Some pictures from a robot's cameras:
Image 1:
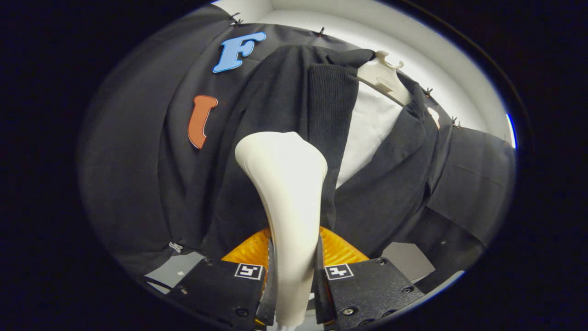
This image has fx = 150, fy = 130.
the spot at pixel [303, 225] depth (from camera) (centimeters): 10.3
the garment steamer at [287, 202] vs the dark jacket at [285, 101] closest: garment steamer
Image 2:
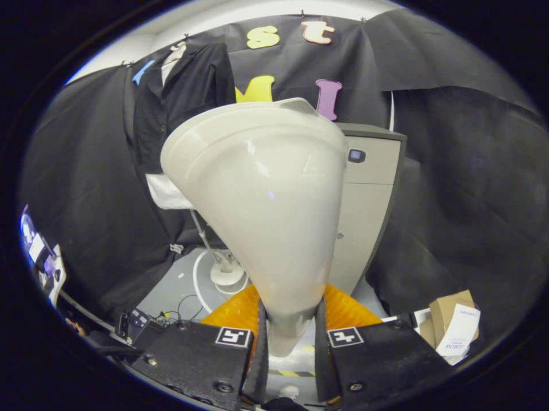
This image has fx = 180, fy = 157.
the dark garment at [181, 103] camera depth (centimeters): 47.8
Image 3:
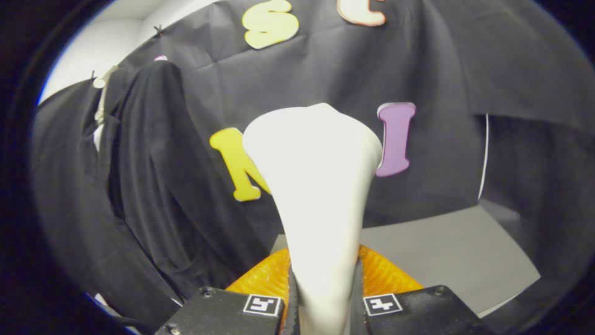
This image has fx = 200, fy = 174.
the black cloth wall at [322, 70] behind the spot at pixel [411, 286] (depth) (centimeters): 48.1
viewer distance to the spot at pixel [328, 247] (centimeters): 10.1
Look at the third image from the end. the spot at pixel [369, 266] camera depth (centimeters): 5.9
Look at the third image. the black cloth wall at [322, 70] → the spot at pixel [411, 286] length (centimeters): 63.7
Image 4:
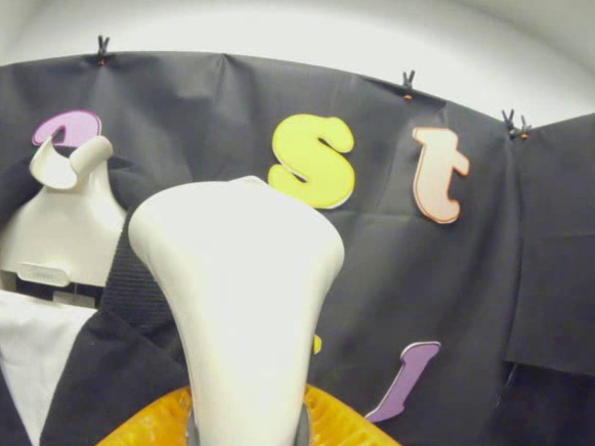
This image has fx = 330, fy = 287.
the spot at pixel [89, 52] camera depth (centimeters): 64.2
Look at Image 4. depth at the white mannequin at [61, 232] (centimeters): 20.2
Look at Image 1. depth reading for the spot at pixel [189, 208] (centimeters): 21.3
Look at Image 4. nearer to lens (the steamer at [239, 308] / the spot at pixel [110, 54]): steamer at [239, 308]
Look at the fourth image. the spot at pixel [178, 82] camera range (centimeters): 66.2
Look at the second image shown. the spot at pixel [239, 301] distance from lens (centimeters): 10.2
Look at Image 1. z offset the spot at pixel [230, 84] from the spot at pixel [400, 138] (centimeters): 38.3
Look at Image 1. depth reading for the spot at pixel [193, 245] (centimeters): 21.5
